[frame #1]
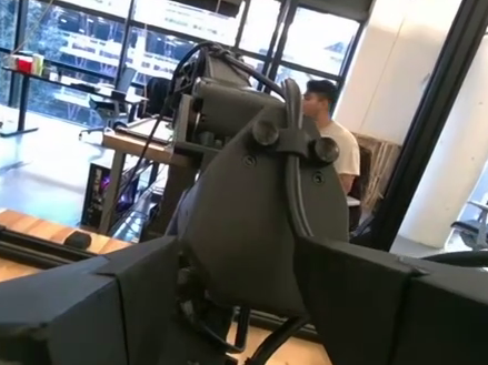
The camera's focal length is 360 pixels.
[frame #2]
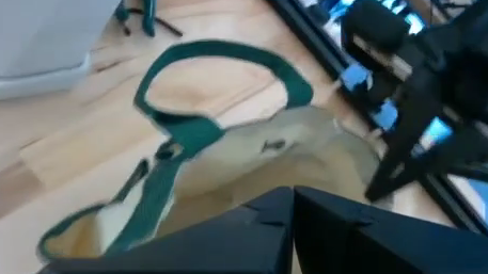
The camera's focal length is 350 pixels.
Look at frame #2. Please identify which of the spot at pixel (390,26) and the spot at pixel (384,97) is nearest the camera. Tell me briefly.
It looks like the spot at pixel (390,26) is nearer.
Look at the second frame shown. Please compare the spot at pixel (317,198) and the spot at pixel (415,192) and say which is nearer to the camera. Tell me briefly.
I'd say the spot at pixel (317,198).
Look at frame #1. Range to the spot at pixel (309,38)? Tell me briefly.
Roughly 4.69 metres.
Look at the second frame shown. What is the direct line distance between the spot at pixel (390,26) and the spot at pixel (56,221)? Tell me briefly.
Around 0.27 metres.
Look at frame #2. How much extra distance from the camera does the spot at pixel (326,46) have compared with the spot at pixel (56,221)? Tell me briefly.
My estimate is 0.39 metres.
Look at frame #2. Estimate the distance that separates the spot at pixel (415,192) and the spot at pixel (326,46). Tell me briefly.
0.30 metres
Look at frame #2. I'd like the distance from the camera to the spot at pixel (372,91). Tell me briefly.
It's roughly 0.58 metres from the lens.
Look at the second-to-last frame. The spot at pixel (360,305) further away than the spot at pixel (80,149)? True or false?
False.
